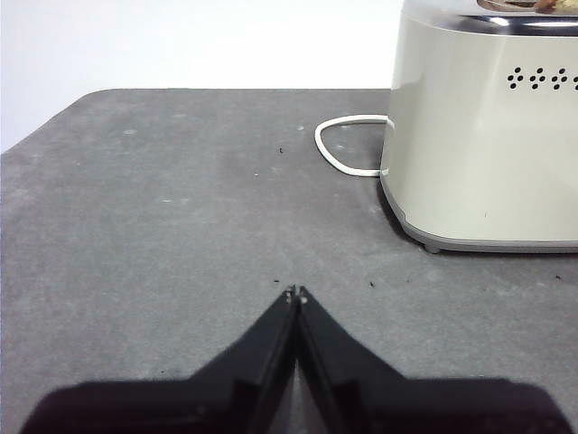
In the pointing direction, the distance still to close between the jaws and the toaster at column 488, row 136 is 6.4 in.
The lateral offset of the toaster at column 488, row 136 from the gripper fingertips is 5.0 in to the right.
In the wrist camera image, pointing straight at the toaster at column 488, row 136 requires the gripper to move up.
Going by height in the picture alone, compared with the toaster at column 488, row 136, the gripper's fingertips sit lower.
